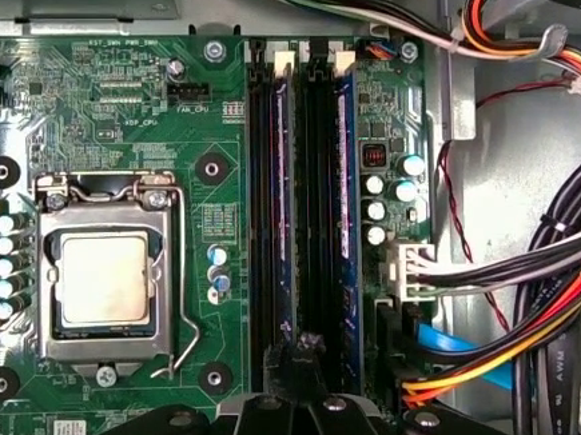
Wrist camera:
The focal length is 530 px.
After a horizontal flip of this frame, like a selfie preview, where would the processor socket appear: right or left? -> Right
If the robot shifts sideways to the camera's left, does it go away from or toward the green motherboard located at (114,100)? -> Toward
